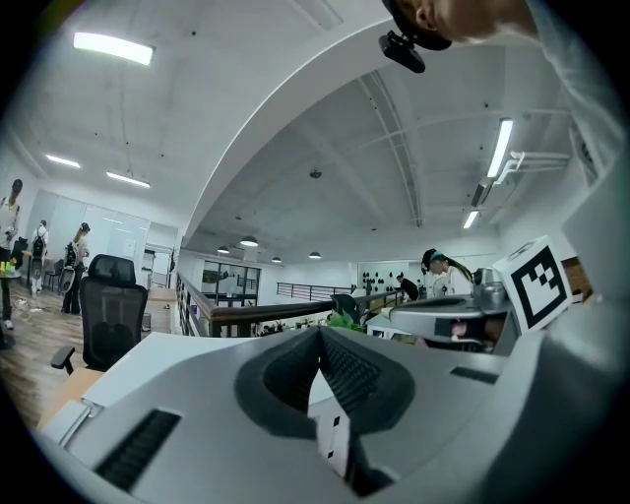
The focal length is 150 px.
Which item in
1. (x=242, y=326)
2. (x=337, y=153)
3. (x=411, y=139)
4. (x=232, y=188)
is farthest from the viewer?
(x=232, y=188)

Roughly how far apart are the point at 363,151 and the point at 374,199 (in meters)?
1.500

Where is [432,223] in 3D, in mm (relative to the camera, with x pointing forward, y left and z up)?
(4090, -3906, 921)

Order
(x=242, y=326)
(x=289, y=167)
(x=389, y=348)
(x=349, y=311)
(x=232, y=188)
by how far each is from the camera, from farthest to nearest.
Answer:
(x=232, y=188) > (x=289, y=167) > (x=349, y=311) > (x=242, y=326) > (x=389, y=348)

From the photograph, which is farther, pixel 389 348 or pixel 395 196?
pixel 395 196

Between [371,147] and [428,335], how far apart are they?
2854mm

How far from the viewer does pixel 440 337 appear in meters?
0.105

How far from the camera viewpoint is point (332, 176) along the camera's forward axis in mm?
2904

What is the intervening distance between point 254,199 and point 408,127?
3.625m

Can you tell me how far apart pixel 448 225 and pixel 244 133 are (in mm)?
5711

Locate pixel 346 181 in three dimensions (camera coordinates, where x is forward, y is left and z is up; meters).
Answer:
(3.002, -0.716, 1.525)

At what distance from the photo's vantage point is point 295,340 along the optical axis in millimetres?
85

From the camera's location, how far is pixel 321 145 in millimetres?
2199

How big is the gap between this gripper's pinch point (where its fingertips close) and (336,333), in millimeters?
17

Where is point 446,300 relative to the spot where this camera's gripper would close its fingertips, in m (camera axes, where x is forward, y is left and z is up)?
(0.035, -0.159, -0.008)

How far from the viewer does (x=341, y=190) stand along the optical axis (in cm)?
329.6

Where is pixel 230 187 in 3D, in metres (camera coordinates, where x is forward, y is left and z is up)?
(3.163, 2.011, 1.562)

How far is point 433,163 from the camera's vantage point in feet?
6.764

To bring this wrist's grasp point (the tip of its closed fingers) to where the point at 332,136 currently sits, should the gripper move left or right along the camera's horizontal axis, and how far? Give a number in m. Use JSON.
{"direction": "right", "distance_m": 0.286}

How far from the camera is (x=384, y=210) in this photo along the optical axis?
389.7 centimetres

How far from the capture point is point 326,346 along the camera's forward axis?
3.71 inches

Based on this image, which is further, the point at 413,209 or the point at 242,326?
the point at 413,209

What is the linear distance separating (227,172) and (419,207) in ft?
14.244

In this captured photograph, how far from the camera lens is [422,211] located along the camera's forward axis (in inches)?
142.14

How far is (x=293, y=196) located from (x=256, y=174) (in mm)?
1051

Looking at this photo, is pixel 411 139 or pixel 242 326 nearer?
pixel 242 326

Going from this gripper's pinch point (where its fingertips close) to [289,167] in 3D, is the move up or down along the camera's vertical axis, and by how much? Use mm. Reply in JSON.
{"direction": "up", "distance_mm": 1729}
